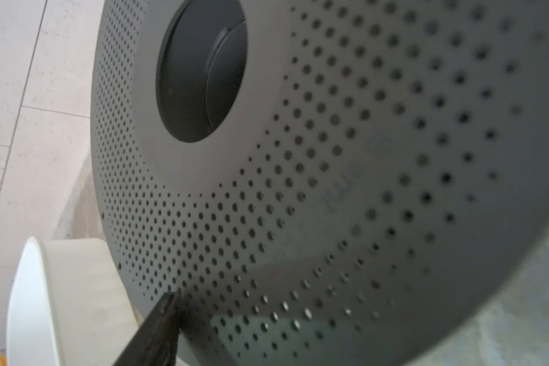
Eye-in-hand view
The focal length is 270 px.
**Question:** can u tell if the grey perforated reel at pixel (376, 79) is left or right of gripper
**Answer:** right

